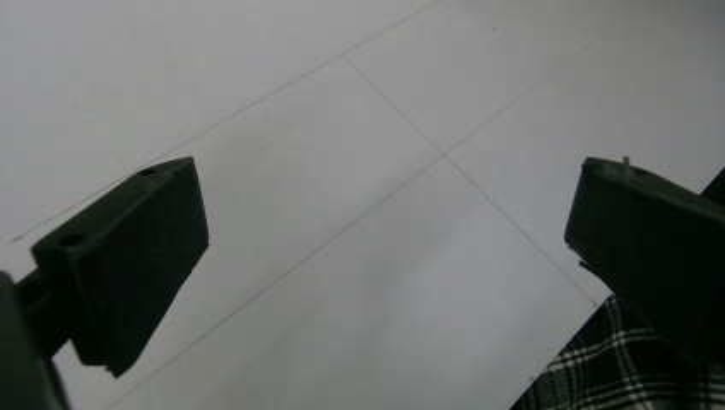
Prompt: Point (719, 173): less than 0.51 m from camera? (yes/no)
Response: yes

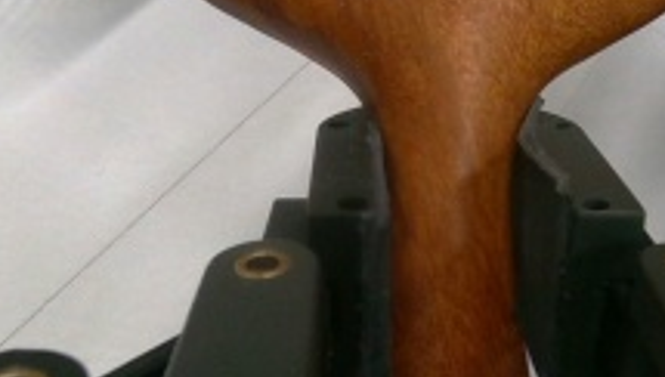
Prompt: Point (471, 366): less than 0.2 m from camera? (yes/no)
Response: yes

